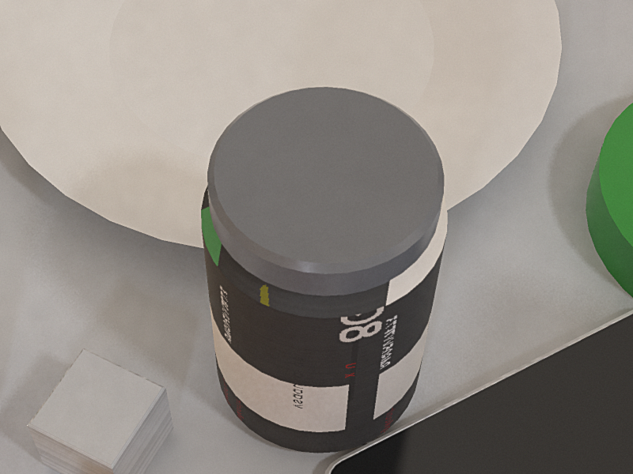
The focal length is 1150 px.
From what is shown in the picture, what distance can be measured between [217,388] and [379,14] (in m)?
0.197

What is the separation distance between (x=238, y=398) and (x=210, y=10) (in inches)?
8.06

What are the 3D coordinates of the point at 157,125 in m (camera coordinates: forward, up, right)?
(0.476, 0.046, -0.066)

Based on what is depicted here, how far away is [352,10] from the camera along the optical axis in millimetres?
517

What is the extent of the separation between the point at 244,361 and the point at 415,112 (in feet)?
0.548

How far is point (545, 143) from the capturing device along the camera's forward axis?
1.574 ft

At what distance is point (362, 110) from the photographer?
33.5cm

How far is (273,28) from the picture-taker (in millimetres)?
509

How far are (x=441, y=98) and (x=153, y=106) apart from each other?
12.1cm

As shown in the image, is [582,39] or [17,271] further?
[582,39]

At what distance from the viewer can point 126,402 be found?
372 mm

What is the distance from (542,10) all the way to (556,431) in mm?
196

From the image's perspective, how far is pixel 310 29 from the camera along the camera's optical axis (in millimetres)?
510

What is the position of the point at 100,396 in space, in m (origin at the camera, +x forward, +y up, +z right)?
(0.373, -0.052, -0.070)

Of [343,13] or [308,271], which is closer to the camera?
[308,271]

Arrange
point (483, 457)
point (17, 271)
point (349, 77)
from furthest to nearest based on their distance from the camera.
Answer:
point (349, 77) > point (17, 271) > point (483, 457)

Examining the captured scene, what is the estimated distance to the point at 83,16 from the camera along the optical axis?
50.6 cm

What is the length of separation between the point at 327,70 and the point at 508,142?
3.49 inches

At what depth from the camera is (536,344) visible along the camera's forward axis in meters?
0.424

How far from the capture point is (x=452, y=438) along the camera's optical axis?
39.3 cm

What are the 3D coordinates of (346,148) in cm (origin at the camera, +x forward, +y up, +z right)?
(32.7, 2.5, 0.8)

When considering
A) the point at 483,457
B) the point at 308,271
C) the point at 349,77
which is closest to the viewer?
the point at 308,271

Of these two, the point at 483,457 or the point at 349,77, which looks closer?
the point at 483,457
